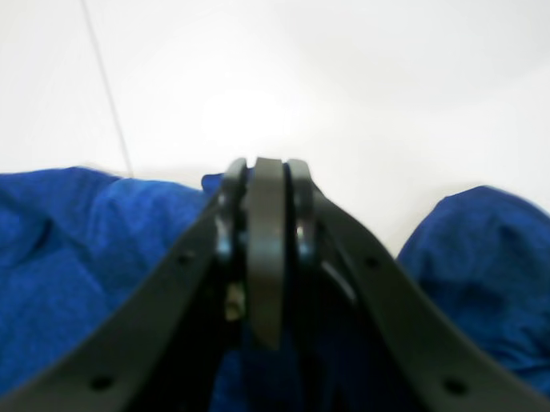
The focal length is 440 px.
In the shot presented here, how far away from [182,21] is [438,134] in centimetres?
14.3

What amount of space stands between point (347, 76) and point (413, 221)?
0.08 metres

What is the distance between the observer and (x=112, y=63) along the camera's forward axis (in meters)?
0.24

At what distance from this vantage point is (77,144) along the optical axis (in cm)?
24.5

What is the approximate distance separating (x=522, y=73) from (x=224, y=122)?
14.1cm

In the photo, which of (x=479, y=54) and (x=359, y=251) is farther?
(x=479, y=54)

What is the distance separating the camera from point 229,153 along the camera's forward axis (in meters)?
0.23

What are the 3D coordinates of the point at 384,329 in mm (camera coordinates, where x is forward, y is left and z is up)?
(67, -17, -19)

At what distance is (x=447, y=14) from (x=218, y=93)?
115 mm

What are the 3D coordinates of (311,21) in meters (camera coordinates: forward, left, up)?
(0.222, -0.018, 0.091)

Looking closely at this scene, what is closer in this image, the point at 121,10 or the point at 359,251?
the point at 359,251

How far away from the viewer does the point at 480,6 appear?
0.675ft

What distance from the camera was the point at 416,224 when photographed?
20.5cm

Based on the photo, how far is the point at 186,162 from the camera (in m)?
0.23

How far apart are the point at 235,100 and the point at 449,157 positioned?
108 millimetres

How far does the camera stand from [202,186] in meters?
0.23

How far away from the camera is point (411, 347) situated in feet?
0.21

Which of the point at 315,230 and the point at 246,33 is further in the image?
the point at 246,33

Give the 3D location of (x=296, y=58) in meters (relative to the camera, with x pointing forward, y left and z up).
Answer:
(0.222, -0.011, 0.073)

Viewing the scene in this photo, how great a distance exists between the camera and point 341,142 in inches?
8.46

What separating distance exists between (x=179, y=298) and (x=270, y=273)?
0.081ft
